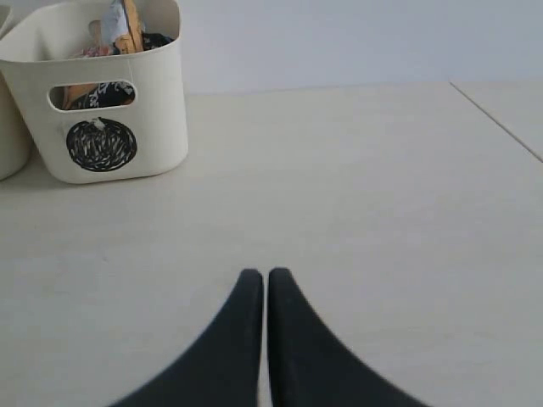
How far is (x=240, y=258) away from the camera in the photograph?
0.371 metres

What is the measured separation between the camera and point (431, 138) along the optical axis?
0.539 metres

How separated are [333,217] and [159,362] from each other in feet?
0.675

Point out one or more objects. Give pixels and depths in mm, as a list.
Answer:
- circle bin (162, 102): 432 mm
- tabletop (501, 123): 569 mm

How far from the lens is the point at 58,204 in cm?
44.5

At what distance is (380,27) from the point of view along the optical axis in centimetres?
62.8

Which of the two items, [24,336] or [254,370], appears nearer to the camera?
[254,370]

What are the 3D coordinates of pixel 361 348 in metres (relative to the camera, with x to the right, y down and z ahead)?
(0.063, 0.114, 0.295)

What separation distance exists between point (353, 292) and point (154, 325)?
15.5 centimetres

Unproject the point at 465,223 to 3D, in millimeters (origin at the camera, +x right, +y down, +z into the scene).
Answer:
(185, 36, 401)

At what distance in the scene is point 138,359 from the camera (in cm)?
29.3

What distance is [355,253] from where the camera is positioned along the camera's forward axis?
1.215 ft

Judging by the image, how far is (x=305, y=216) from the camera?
1.362 feet

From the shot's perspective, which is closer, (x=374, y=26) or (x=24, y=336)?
(x=24, y=336)

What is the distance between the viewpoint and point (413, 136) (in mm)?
546

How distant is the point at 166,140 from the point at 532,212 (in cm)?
38.1

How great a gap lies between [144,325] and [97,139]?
21.1 cm

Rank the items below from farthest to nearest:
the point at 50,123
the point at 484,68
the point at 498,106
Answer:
the point at 484,68, the point at 498,106, the point at 50,123
